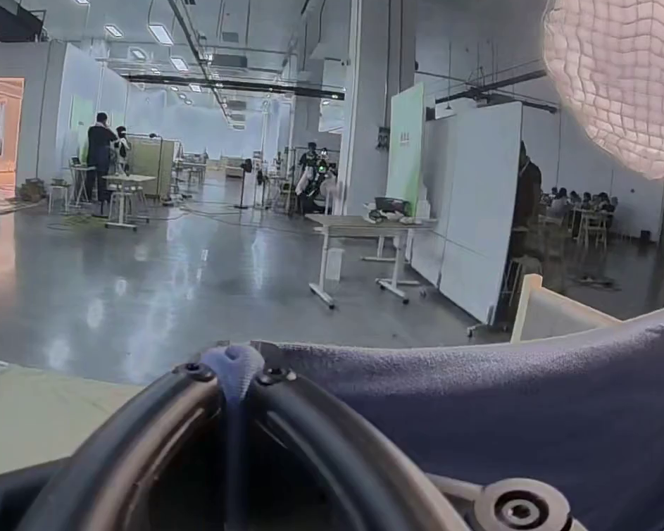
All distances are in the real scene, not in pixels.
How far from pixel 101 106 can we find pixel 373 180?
16.518ft

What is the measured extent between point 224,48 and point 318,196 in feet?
11.559

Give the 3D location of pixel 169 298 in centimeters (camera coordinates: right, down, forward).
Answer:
(-131.6, 31.4, 312.4)

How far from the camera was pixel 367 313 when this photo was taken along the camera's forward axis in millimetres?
3414

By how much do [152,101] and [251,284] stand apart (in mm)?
4636

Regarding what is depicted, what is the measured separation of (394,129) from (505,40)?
431.0cm

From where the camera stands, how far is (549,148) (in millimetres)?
8053

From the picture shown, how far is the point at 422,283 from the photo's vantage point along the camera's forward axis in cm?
444.2

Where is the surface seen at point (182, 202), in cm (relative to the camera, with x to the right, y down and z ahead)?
(-257.0, -104.0, 648.2)

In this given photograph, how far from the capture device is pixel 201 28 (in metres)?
6.496

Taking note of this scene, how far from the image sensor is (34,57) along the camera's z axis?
4965 mm

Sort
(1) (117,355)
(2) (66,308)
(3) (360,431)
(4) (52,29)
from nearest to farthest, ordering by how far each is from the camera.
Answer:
(3) (360,431) < (1) (117,355) < (2) (66,308) < (4) (52,29)

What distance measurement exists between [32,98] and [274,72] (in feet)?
15.203

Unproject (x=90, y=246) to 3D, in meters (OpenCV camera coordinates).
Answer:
(-2.769, -0.122, 4.068)

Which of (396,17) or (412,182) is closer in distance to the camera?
(412,182)

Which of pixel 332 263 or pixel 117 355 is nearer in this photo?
pixel 117 355

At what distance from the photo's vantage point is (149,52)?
610.9cm

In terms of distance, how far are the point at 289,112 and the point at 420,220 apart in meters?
4.122

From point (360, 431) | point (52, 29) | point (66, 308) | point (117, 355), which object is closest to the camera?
point (360, 431)

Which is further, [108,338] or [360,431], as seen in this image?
[108,338]

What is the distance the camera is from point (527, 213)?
13.966 feet

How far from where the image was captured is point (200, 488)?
0.088m

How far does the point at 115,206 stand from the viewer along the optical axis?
533.9 cm
